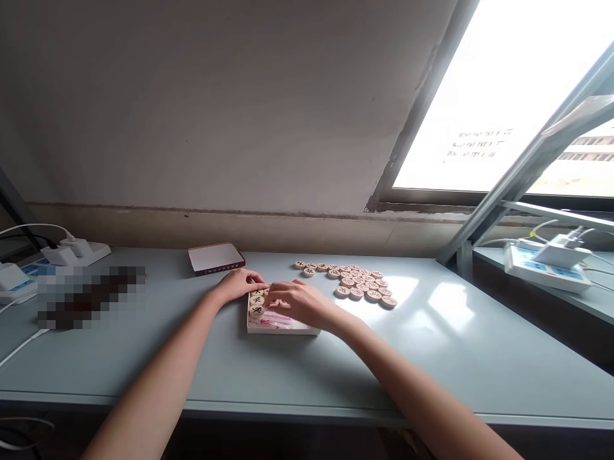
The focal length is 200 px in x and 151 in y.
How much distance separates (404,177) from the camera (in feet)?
19.64

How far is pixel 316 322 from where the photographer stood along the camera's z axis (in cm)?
30.2

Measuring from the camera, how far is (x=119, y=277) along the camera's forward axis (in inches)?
13.40

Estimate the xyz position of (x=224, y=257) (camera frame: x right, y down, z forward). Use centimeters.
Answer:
(-20.1, 9.0, 45.9)

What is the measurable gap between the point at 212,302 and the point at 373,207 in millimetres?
520

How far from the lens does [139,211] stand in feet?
1.60

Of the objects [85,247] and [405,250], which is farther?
[405,250]

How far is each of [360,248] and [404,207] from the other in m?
0.19

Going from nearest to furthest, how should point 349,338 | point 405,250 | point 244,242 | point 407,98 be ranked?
point 349,338 < point 407,98 < point 244,242 < point 405,250

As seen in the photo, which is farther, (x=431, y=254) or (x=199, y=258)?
(x=431, y=254)

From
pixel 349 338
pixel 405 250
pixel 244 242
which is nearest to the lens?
pixel 349 338

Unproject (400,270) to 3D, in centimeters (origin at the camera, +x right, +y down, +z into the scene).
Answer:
(27.7, 16.9, 72.6)

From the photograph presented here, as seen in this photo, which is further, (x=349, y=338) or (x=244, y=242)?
(x=244, y=242)

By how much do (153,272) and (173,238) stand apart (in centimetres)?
21.5

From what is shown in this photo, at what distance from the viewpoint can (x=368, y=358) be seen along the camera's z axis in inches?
10.98

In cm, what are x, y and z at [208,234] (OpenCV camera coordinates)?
(-30.6, 1.9, 57.2)

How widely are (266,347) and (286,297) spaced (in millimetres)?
103

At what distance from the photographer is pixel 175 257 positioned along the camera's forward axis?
17.75 inches

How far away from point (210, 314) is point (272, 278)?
7.13 inches

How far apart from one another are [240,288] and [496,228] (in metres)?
0.76

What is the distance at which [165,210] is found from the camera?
1.647 feet

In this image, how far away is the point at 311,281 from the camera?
47.2 cm

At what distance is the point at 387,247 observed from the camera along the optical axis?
0.69 m
